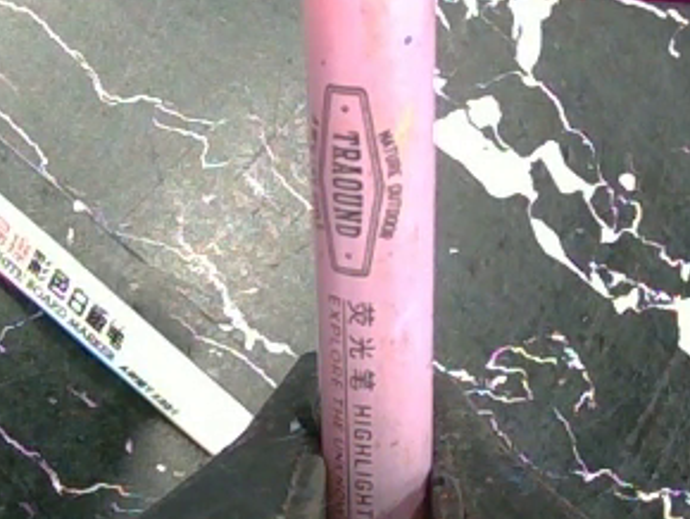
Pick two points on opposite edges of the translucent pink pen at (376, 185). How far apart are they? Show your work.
Actual size ≈ 1.1 cm
Opposite edges: (312, 185), (434, 185)
Size in pixels = 434 - 312 = 122 px
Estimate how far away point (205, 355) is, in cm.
19.5
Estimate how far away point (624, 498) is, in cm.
24.8
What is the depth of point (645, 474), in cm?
25.1
